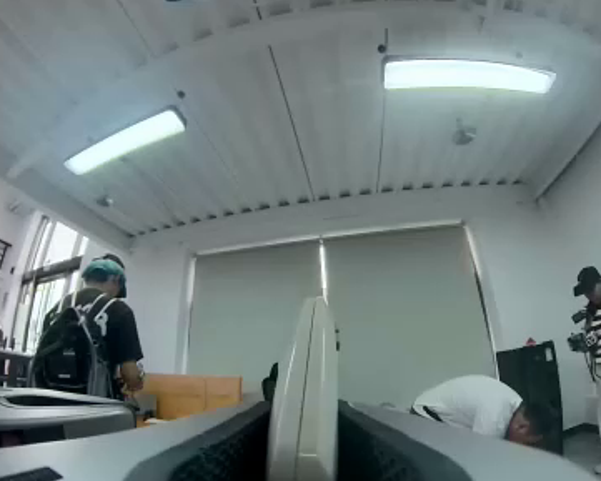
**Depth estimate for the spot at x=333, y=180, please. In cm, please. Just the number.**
309.6

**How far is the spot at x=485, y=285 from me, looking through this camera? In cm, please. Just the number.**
266.4

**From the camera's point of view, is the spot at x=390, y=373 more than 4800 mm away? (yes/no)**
no

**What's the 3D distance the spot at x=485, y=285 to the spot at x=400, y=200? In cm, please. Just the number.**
152.9

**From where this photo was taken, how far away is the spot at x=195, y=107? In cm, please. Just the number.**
210.4

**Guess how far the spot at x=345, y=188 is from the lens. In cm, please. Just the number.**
323.2

